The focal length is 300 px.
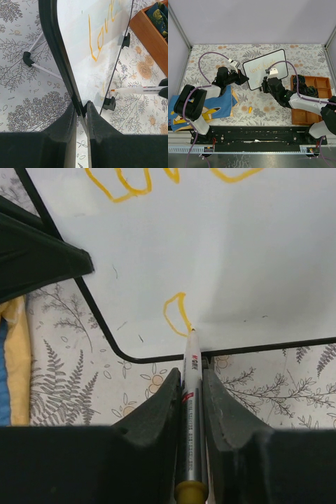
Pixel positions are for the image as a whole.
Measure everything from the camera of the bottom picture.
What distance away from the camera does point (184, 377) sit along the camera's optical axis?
149 millimetres

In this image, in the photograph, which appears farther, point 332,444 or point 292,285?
point 292,285

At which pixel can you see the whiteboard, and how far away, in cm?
(316, 252), 16.9 cm

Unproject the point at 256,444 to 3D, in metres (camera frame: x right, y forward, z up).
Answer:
(0.011, 0.038, -0.014)

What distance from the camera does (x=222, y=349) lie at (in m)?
0.230

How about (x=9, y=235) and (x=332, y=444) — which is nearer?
(x=332, y=444)

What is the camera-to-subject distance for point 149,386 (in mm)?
268

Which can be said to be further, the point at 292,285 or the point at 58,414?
the point at 58,414

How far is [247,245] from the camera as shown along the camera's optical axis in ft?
0.570

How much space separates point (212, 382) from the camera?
12.1 cm

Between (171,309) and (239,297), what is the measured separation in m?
0.048

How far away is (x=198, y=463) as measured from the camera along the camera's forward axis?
0.091 m

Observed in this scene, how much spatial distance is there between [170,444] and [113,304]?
0.491 ft

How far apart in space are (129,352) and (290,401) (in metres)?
0.135

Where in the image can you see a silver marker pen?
(193, 407)

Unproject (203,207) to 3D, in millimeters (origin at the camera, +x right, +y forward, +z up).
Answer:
(20, 165, 70)

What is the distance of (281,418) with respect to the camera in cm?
23.0

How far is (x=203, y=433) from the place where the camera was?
103 mm

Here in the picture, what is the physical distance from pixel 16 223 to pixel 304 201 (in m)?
0.156
